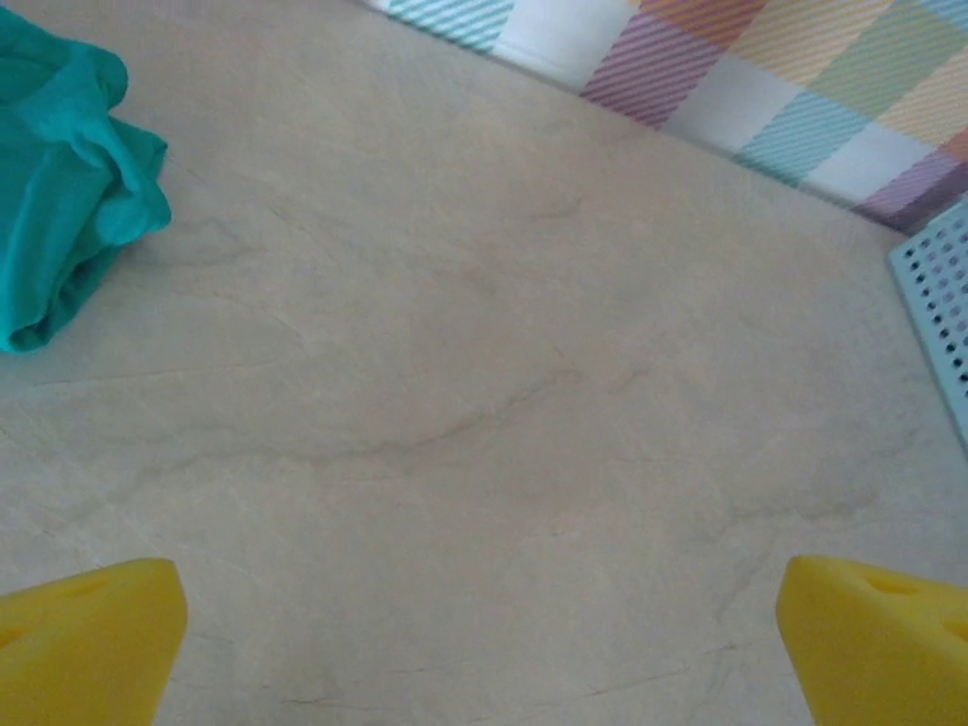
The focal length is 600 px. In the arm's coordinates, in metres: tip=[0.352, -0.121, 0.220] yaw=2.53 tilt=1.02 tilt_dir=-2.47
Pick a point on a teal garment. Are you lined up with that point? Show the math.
Teal garment: pixel (61, 197)
Going straight down, the gripper lands at: (284, 654)
Gap right in the picture ~ -0.122 m
Gap up in the picture ~ 0.167 m
Picture right, in the arm's axes = (cos(yaw), sin(yaw)) = (cos(2.53), sin(2.53)) = (-0.819, 0.574)
Picture up, in the arm's axes = (-sin(yaw), cos(yaw)) = (-0.574, -0.819)
Move = gap right * picture right + gap up * picture up = -0.122 * (-0.819, 0.574) + 0.167 * (-0.574, -0.819) = (0.004, -0.207) m
Target = tip + move = (0.352, -0.121) + (0.004, -0.207) = (0.356, -0.328) m
Distance to move = sqrt(0.004**2 + (-0.207)**2) = 0.207 m
Lined up (within 0.02 m)? 0.207 >= 0.02, so no
